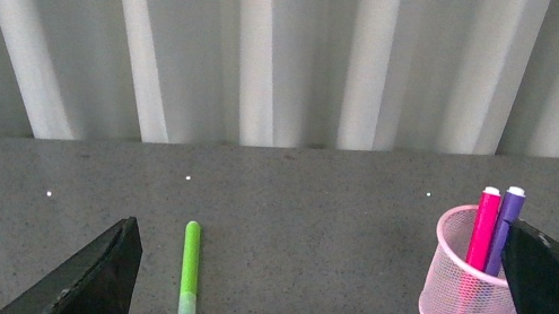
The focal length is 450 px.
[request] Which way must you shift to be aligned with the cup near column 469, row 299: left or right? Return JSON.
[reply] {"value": "right"}
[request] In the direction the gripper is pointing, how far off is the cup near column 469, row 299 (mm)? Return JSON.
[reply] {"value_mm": 169}
